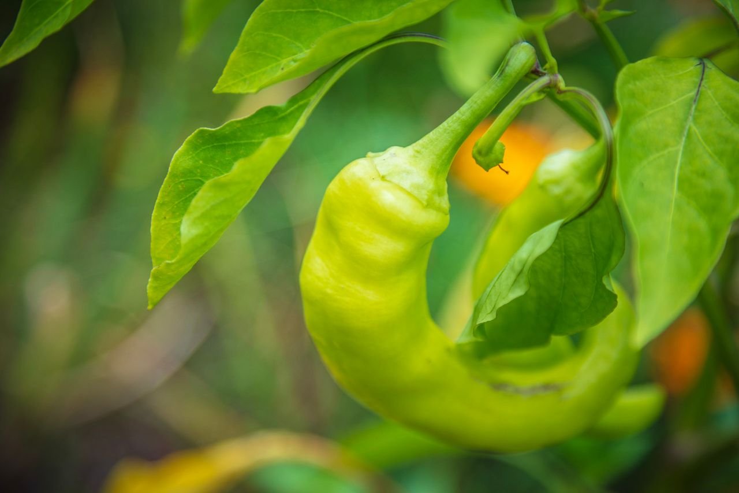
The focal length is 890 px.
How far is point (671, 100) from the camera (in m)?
0.243
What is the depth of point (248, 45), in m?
0.265
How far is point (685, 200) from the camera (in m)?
0.226
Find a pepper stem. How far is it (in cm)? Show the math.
Position in the image: (472, 112)
Edges: (426, 165), (533, 47)
Size in pixels = √((533 − 426)² + (165 − 47)²) = 159 px
Actual size ≈ 4.6 cm
Distance from the camera = focal length × actual size ÷ size in pixels = 890 × 4.6 ÷ 159 = 25.7 cm
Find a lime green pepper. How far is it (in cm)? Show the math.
Position in the image: (400, 322)
Edges: (344, 168), (533, 446)
Size in pixels = √((533 − 344)² + (446 − 168)²) = 336 px
Actual size ≈ 10.2 cm
Distance from the camera = focal length × actual size ÷ size in pixels = 890 × 10.2 ÷ 336 = 27.0 cm
